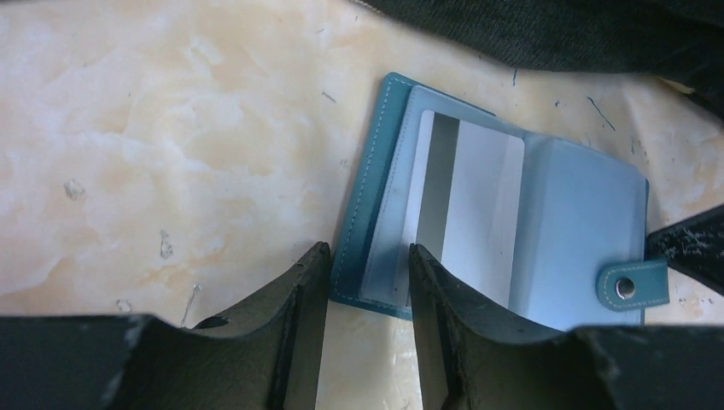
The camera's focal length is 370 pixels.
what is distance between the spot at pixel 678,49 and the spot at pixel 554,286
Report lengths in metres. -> 0.123 m
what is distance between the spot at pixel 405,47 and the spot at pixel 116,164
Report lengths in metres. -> 0.136 m
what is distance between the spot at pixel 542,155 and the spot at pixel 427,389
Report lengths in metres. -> 0.126 m
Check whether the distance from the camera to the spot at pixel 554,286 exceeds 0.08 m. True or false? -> true
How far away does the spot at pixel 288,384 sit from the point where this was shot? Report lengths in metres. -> 0.072 m
